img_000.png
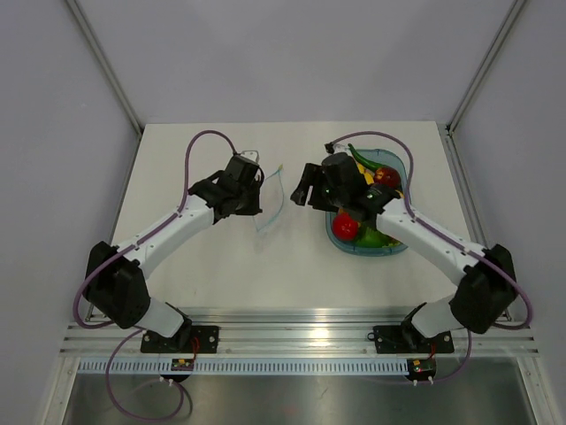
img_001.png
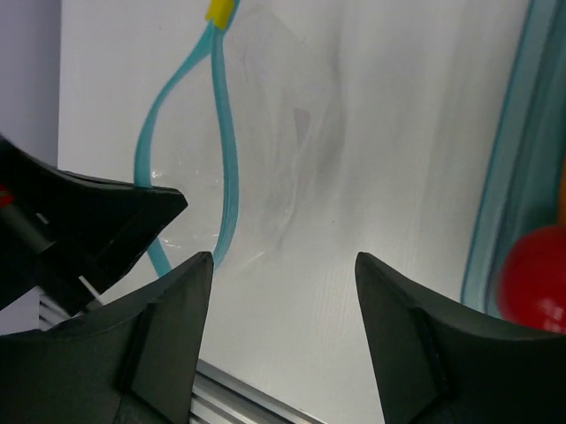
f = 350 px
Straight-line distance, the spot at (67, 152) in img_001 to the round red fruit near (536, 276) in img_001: 0.660 meters.
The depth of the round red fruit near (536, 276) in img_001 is 0.187 meters.
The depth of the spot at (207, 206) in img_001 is 0.427 meters.
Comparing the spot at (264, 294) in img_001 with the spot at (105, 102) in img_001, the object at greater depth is the spot at (105, 102) in img_001.
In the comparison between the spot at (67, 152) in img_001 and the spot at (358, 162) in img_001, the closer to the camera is the spot at (358, 162) in img_001.
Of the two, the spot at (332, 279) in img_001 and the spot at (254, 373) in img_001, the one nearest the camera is the spot at (332, 279) in img_001.
